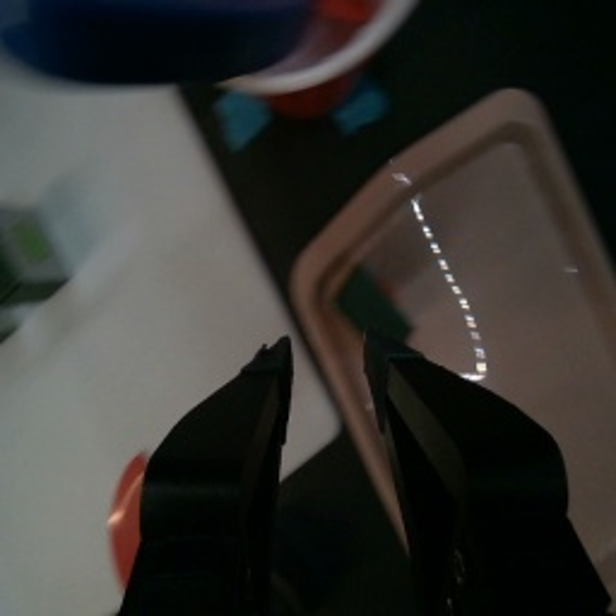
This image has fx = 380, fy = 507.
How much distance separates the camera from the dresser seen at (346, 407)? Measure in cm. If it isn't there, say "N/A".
N/A
